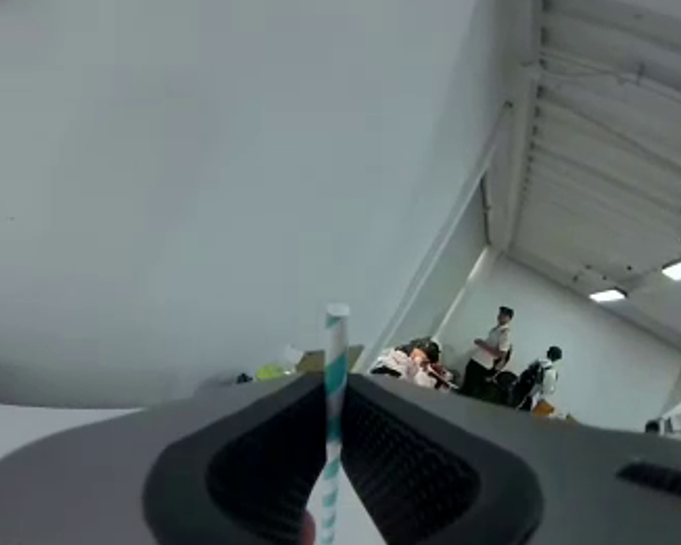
<question>How much farther away does the point at x=613, y=109 sit than the point at x=84, y=322 (m)?</question>
<answer>approx. 1.018 m</answer>
<question>Relative to the camera, is the point at x=379, y=122 farther off than the point at x=243, y=128?</question>
<answer>yes</answer>
<question>Find the distance between the point at x=218, y=207 and the camera. [m]</question>
<answer>approx. 0.540 m</answer>
<question>Need depth of the point at x=47, y=318 from the camera. [m]</question>
<answer>approx. 0.379 m</answer>
<question>Please tell me the depth of the point at x=550, y=155 as seen from the camera. [m]</question>
<answer>approx. 2.408 m</answer>
